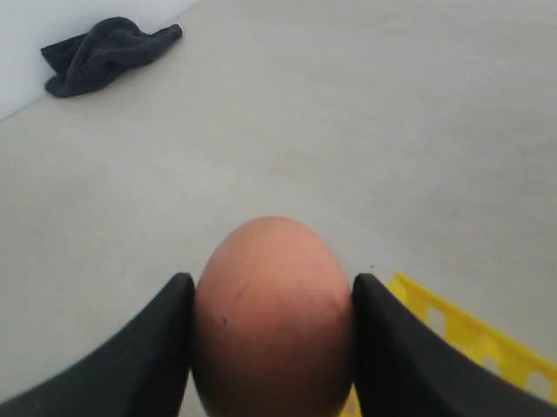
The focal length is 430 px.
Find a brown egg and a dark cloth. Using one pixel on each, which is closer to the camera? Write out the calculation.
Brown egg: at (273, 321), depth ≈ 9.6 cm
Dark cloth: at (88, 61), depth ≈ 59.9 cm
Compare the depths: 9.6 < 59.9
Answer: brown egg
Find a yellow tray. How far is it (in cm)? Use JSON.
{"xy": [480, 342], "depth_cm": 19.3}
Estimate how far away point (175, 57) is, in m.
0.65
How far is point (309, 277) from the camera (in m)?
0.10
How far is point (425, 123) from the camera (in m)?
0.36
